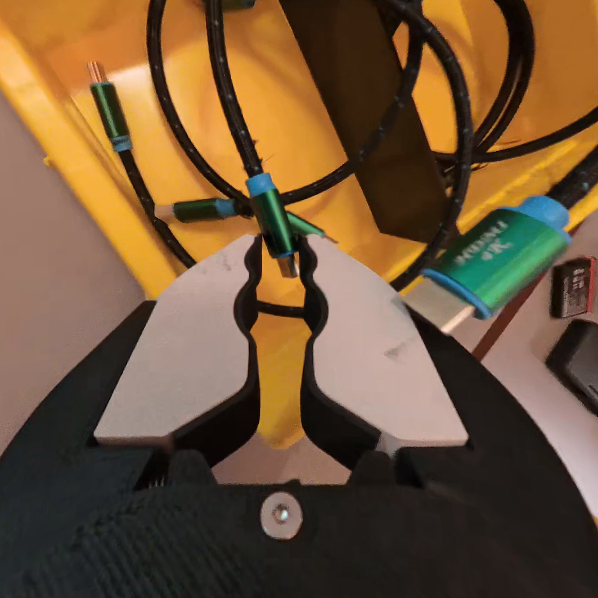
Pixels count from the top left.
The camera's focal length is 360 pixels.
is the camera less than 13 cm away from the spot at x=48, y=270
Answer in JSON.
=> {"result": false}
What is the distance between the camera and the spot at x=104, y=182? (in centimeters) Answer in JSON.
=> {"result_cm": 14.9}
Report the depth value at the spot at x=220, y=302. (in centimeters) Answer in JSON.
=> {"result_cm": 9.4}
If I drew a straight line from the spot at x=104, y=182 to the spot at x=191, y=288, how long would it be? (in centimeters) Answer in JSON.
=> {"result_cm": 8.9}
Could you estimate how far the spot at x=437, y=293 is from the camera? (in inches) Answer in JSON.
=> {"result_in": 3.5}
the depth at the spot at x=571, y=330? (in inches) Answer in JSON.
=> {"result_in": 15.0}
